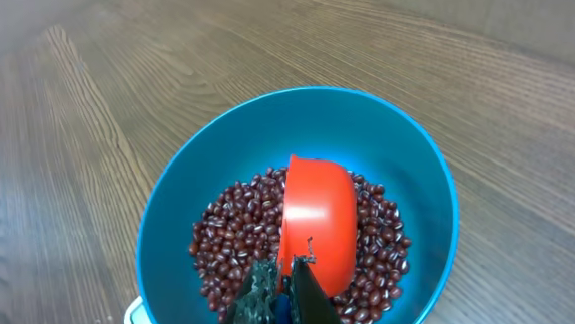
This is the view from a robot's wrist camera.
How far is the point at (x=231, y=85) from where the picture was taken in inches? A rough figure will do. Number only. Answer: 16
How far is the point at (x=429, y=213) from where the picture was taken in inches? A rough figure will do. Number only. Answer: 7
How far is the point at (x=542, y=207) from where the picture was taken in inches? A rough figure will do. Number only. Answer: 9
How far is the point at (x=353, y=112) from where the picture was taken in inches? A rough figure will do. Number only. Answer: 8
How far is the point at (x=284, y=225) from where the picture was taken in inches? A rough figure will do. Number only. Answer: 5
